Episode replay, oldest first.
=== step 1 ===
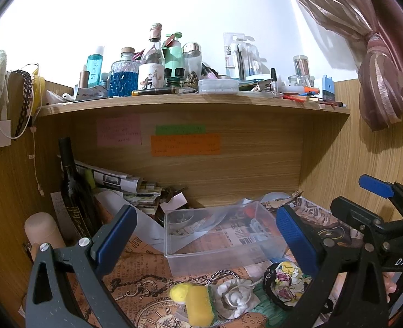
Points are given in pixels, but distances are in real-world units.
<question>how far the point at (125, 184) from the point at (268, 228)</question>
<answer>14.3 inches</answer>
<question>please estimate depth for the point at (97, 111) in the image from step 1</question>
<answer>11.2 inches</answer>
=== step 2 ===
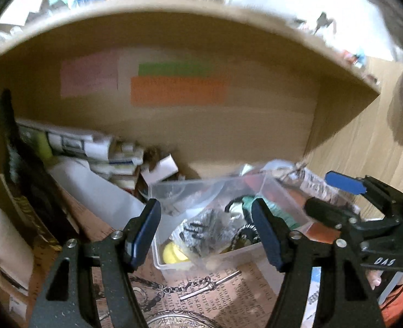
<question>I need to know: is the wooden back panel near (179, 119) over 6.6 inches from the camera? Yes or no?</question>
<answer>yes</answer>
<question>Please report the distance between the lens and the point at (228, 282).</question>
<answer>8.2 inches</answer>
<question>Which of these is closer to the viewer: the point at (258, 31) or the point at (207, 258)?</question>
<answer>the point at (258, 31)</answer>
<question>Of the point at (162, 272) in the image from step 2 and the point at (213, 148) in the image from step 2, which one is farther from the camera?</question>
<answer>the point at (213, 148) in the image from step 2</answer>
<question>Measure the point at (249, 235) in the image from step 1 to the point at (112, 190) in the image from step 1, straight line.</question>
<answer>14.3 inches</answer>
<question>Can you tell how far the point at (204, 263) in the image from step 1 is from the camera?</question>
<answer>10.8 inches</answer>
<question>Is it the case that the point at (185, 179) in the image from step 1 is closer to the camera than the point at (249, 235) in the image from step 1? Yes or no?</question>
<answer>no</answer>
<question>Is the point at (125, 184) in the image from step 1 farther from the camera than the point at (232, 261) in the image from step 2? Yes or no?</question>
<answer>yes</answer>
